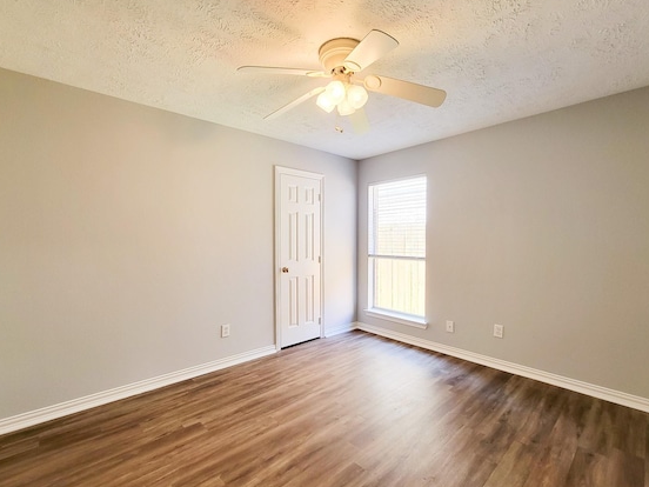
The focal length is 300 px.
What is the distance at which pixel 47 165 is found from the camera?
2.21 meters

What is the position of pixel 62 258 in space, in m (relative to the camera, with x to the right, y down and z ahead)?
(-1.96, 0.11, 2.27)

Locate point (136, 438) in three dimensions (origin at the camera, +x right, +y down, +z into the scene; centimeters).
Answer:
(-124, 129, 200)

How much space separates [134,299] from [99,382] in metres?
0.68

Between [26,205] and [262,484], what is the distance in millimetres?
2413

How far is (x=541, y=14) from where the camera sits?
155cm

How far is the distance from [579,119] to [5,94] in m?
4.37

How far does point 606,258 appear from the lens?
2.46m

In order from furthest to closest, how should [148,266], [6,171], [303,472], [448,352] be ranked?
1. [448,352]
2. [148,266]
3. [6,171]
4. [303,472]

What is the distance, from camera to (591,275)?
2.53 m

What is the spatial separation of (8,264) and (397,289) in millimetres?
3767

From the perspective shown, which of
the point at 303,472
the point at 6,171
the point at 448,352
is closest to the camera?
the point at 303,472

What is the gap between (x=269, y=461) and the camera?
178cm

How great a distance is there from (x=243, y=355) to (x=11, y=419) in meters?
1.74

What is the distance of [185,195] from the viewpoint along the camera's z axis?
286 centimetres

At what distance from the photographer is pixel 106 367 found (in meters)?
2.44

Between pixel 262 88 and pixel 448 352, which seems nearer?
pixel 262 88

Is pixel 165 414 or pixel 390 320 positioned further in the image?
pixel 390 320

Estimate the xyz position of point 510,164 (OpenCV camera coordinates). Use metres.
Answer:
(1.84, -0.78, 2.98)

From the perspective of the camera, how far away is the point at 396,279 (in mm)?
4089

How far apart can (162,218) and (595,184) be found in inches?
147

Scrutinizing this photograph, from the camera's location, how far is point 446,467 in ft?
5.67

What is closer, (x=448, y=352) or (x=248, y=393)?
(x=248, y=393)
